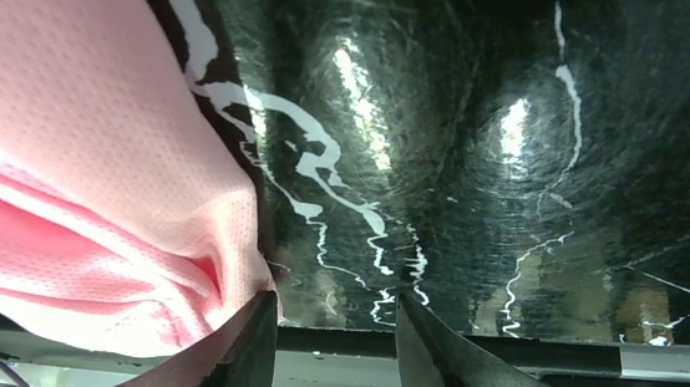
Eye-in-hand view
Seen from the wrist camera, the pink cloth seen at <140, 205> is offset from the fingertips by 3.4 cm to the left.
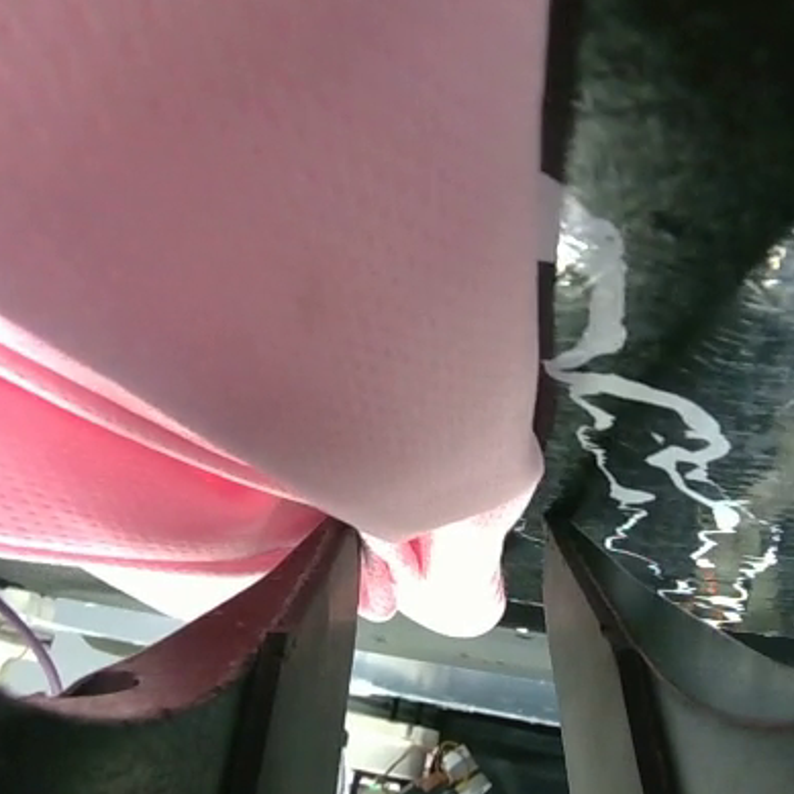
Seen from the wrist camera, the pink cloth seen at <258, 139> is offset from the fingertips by 1.3 cm to the left.
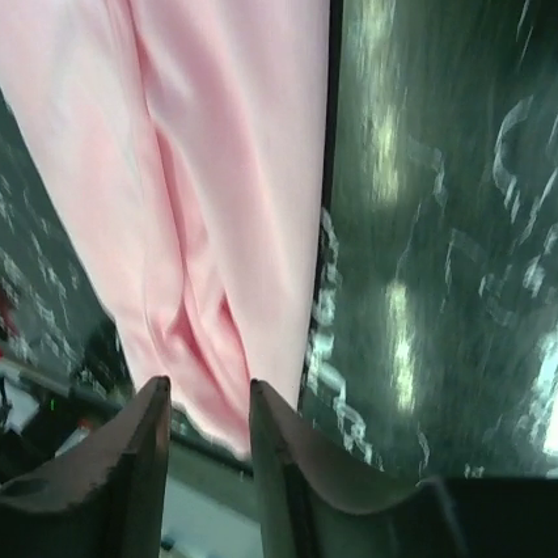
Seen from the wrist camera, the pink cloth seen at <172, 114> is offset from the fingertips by 1.5 cm to the left.
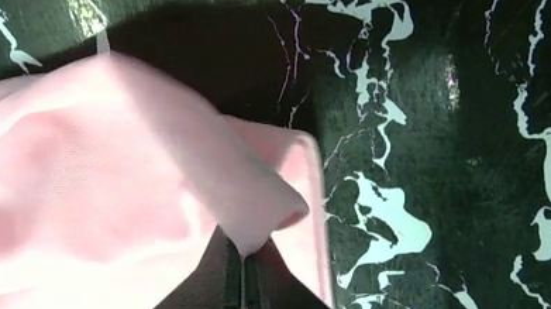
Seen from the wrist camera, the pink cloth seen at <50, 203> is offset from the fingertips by 7.5 cm to the left.
